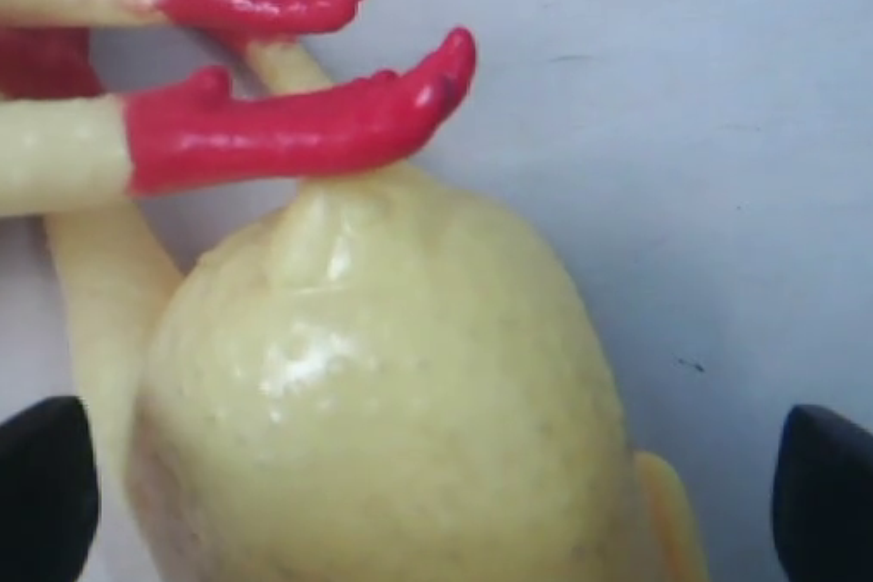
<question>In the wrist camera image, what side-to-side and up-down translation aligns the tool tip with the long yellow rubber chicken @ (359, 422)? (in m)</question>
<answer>Left by 0.012 m; up by 0.007 m.</answer>
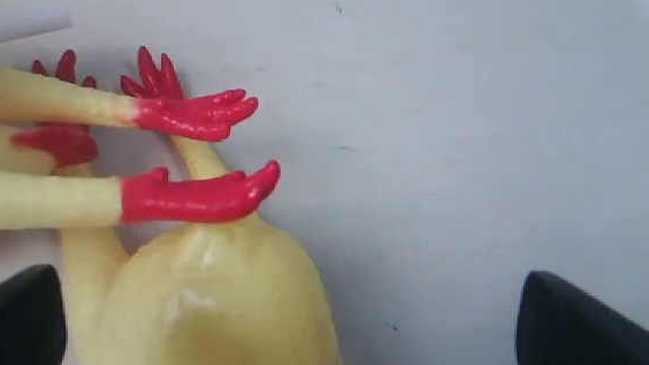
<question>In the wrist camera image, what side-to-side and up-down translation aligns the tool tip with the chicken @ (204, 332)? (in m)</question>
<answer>Left by 0.026 m; down by 0.035 m.</answer>
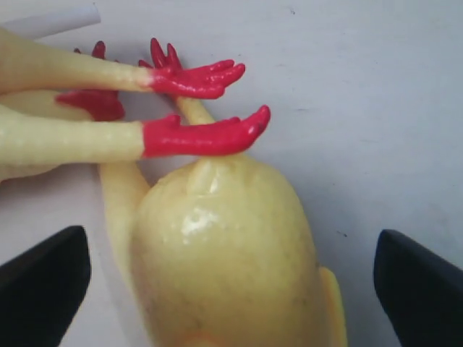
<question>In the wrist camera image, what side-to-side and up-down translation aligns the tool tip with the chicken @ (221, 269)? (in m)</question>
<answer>Left by 0.005 m; down by 0.012 m.</answer>
